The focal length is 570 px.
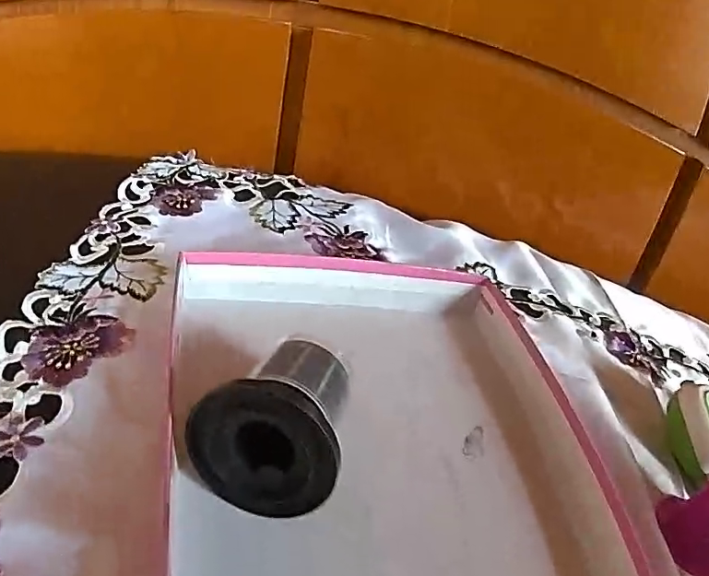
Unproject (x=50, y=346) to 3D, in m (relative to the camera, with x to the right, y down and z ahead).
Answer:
(-0.158, 0.024, 0.266)

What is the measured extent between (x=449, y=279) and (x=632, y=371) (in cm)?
16.5

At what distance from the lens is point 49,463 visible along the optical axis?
0.206 metres

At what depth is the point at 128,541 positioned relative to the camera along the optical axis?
0.605 feet

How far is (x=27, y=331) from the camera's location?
275 millimetres

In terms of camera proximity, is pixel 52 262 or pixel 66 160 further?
pixel 66 160

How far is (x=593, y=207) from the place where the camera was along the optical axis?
535 millimetres

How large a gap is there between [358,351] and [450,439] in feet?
0.232

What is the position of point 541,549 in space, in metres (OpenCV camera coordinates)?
(0.089, 0.109, 0.226)

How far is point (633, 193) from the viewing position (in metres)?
0.523

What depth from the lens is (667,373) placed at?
1.341ft

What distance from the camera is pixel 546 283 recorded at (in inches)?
17.89

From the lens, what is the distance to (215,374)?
0.267 metres

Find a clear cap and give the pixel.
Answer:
(266, 426)

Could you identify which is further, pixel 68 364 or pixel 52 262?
pixel 52 262

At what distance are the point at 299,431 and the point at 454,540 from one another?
0.280 ft

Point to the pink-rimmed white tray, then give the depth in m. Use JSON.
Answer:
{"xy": [606, 499], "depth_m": 0.228}

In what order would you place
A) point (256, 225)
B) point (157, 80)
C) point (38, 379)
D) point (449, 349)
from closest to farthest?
point (38, 379)
point (449, 349)
point (256, 225)
point (157, 80)

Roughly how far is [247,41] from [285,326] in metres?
0.306
